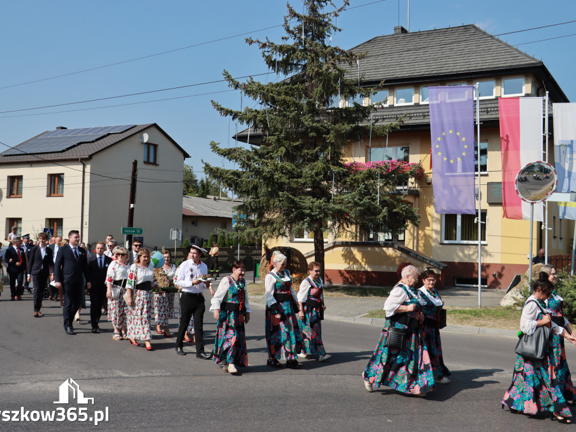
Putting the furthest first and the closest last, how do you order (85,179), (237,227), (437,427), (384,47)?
(85,179), (384,47), (237,227), (437,427)

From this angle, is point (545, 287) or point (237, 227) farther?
point (237, 227)

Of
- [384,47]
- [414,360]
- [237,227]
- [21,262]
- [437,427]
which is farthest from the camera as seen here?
[384,47]

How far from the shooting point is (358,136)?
1932 centimetres

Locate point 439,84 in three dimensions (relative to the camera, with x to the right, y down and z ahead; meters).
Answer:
(6.67, -5.79, 24.43)

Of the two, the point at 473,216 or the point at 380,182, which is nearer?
the point at 380,182

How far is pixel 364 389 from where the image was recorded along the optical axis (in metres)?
7.02

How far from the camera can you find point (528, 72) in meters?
23.1

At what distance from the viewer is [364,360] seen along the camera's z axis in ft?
28.7

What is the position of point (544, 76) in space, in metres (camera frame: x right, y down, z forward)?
(11.04, -6.02, 23.87)

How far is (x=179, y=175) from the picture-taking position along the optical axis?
41089mm

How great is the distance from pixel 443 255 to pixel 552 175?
1017 centimetres

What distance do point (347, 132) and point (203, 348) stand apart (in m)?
11.8

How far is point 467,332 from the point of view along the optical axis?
40.6ft

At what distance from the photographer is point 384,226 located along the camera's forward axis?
1890 cm

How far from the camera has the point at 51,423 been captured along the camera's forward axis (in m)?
5.50

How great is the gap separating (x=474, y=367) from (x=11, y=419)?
6247 mm

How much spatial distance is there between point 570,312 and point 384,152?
13.4 m

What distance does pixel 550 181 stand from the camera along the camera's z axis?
13.5 m

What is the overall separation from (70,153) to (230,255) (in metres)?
12.0

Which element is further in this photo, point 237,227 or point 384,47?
point 384,47

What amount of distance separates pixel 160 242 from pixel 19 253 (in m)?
22.6

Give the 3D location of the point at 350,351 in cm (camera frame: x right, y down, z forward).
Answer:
(106, 232, 949)
